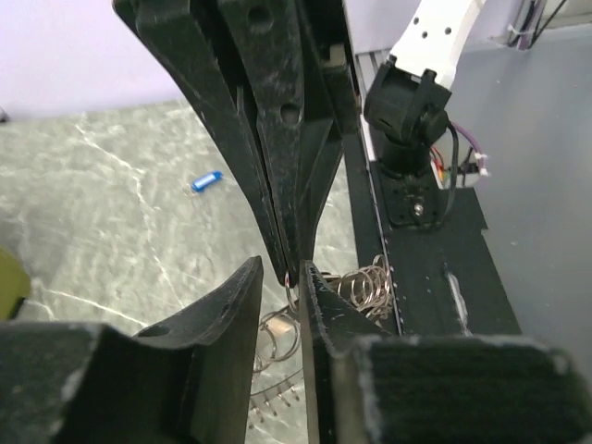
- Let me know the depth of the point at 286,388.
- Around 364mm.
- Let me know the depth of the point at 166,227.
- Around 507mm.
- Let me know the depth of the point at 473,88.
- Around 576mm.
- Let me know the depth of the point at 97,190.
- Around 570mm.
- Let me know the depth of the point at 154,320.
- Around 428mm.
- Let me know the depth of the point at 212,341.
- Around 68mm.
